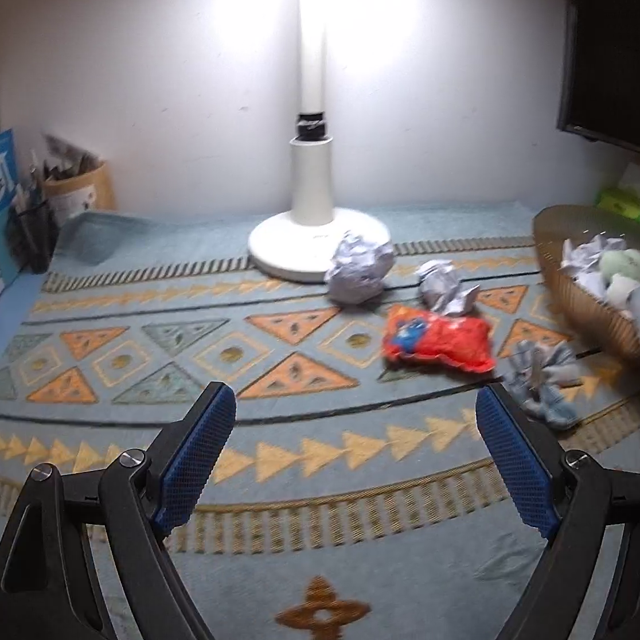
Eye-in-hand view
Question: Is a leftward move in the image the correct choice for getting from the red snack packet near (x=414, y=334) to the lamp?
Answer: Yes.

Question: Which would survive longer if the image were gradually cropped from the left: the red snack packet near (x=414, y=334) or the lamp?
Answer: The red snack packet.

